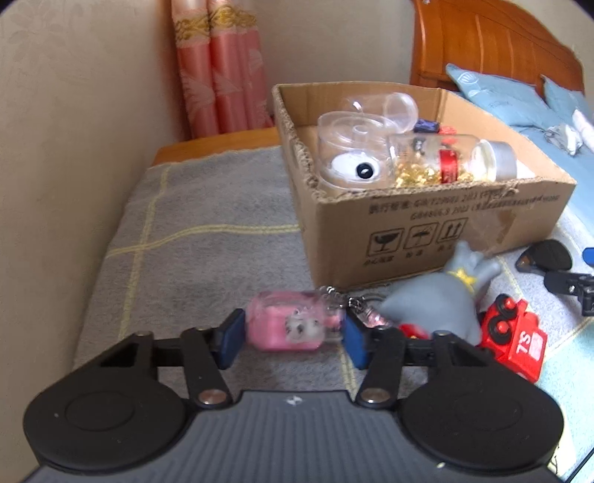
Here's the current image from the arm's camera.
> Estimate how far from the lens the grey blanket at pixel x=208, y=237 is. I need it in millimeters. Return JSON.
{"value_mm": 210}
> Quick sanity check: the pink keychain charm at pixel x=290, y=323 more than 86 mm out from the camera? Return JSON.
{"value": true}
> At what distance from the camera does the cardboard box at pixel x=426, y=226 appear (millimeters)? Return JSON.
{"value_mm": 143}
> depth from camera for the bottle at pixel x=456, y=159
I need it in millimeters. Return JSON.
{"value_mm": 143}
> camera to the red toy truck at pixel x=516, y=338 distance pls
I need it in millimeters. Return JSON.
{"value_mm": 115}
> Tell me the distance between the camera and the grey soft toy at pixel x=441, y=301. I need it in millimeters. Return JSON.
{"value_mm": 125}
